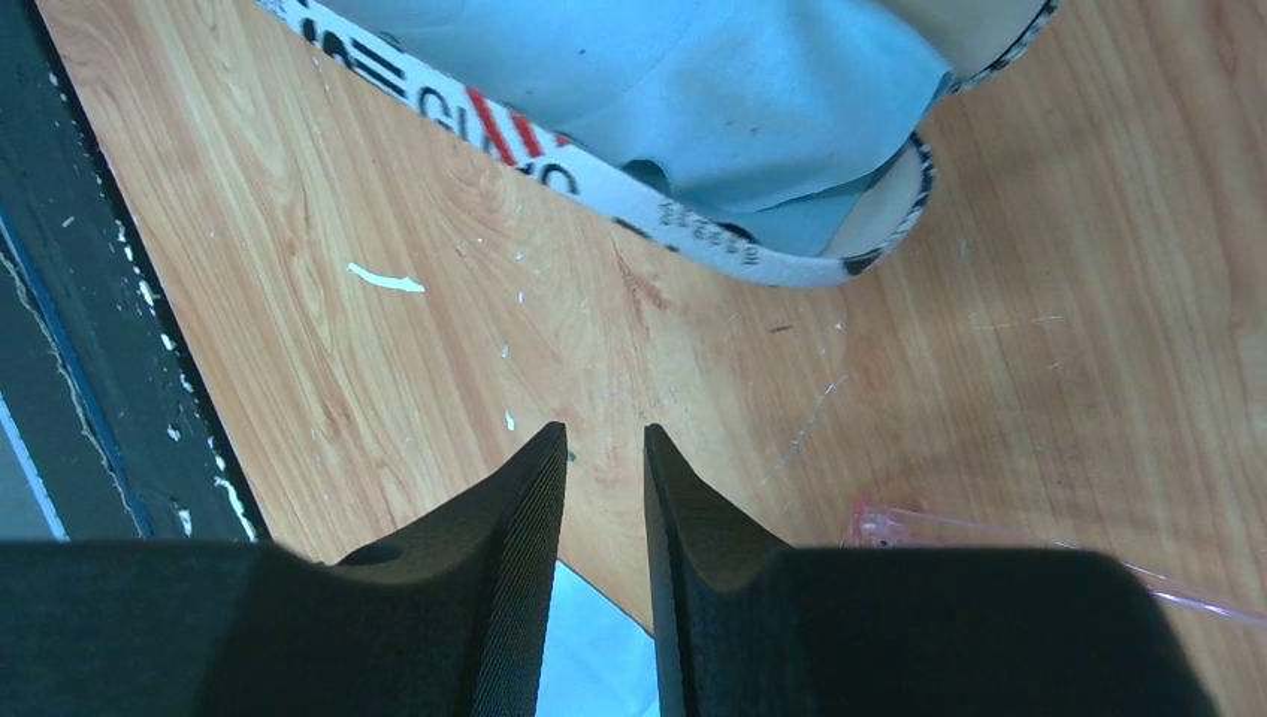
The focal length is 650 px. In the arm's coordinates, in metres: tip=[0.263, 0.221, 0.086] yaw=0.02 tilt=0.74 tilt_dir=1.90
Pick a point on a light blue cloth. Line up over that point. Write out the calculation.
Light blue cloth: at (767, 97)
Going straight down, the gripper lands at: (667, 379)
Error right in the image ≈ 0.035 m
Error up in the image ≈ 0.070 m
Image right, in the arm's axes = (cos(yaw), sin(yaw)) = (cos(0.02), sin(0.02)) = (1.000, 0.020)
Image up, in the arm's axes = (-sin(yaw), cos(yaw)) = (-0.020, 1.000)
Move = error right × image right + error up × image up = 0.035 × (1.000, 0.020) + 0.070 × (-0.020, 1.000) = (0.034, 0.071) m
Goal = tip + move = (0.263, 0.221) + (0.034, 0.071) = (0.297, 0.292) m
Length of the move = √(0.034² + 0.071²) = 0.079 m
Lined up to begin with (within 0.02 m)? 0.079 ≥ 0.02, so no
